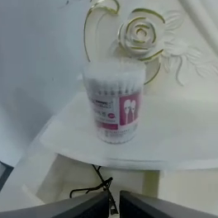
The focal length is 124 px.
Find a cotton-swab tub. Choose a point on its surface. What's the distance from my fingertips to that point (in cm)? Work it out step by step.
Where the fingertips would meet: pixel (108, 186), depth ≈ 10.7 cm
Cotton-swab tub: pixel (116, 103), depth ≈ 10.2 cm
Forward = object depth - fingertip depth = 10.2 - 10.7 = -0.5 cm
Right of the fingertips ≈ 0.6 cm
Down from the fingertips ≈ -7.3 cm
Straight-line distance = √(forward² + right² + down²) = √((-0.5)² + 0.6² + (-7.3)²) = 7.3 cm
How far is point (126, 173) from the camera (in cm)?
19.6
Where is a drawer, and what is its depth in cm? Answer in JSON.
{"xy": [54, 175], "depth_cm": 15.5}
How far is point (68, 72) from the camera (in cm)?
24.3
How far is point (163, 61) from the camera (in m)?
0.17
